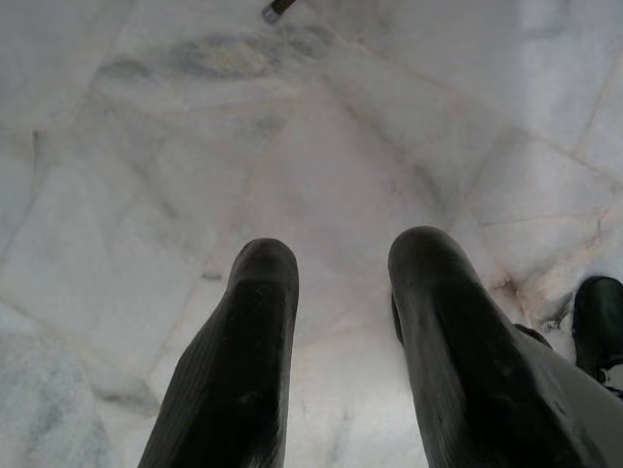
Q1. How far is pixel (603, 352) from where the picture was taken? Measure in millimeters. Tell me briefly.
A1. Roughly 576 millimetres from the viewpoint.

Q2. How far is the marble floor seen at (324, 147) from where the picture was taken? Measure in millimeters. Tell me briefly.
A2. Roughly 652 millimetres from the viewpoint.

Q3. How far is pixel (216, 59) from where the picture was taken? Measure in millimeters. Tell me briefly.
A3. Roughly 672 millimetres from the viewpoint.

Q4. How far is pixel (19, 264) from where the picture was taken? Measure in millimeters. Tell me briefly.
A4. Roughly 691 millimetres from the viewpoint.

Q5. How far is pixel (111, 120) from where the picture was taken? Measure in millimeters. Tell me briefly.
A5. Roughly 687 millimetres from the viewpoint.

